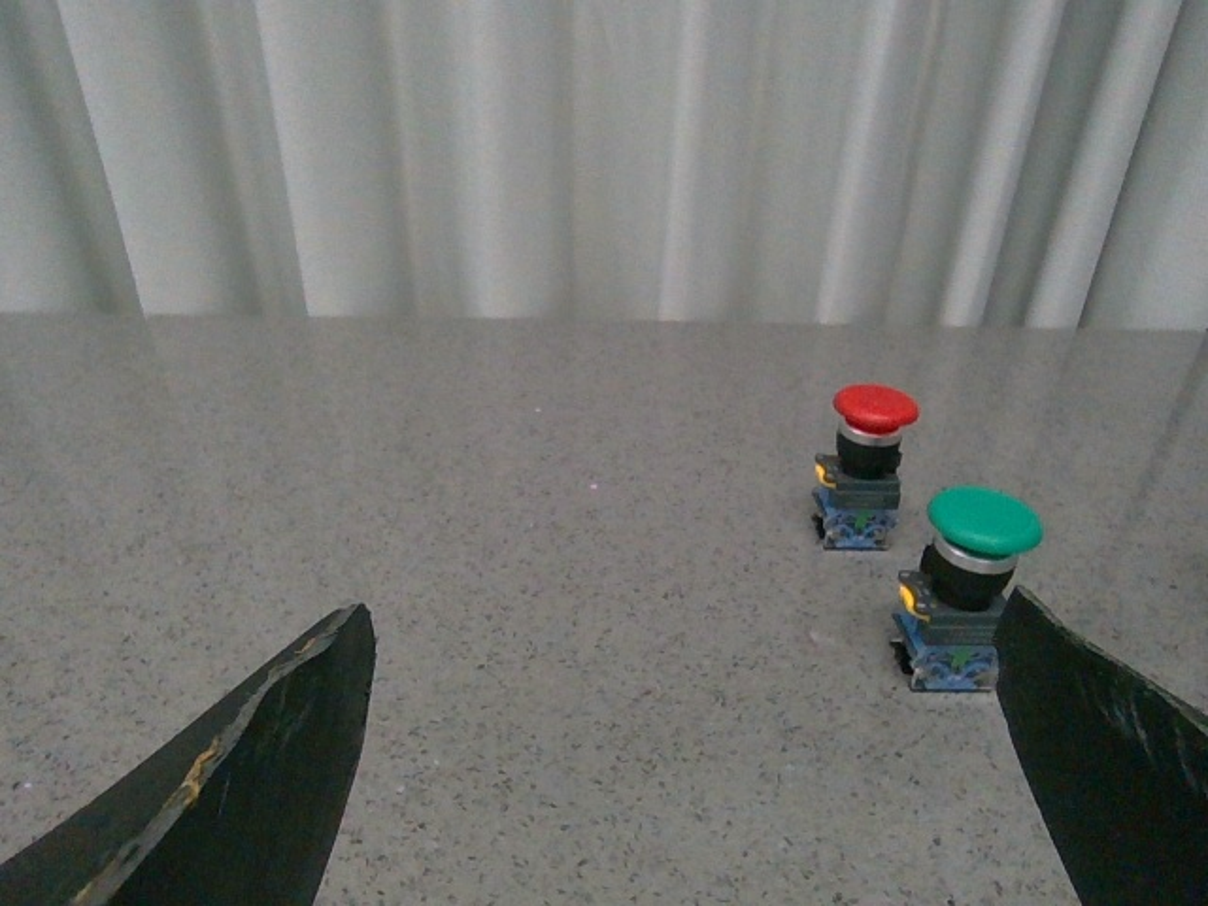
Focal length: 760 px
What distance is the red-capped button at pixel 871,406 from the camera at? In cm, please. 34.2
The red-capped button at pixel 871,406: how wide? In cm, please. 3.6
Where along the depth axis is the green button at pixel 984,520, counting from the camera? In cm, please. 26.2
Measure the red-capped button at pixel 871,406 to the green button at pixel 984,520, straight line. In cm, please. 9.3
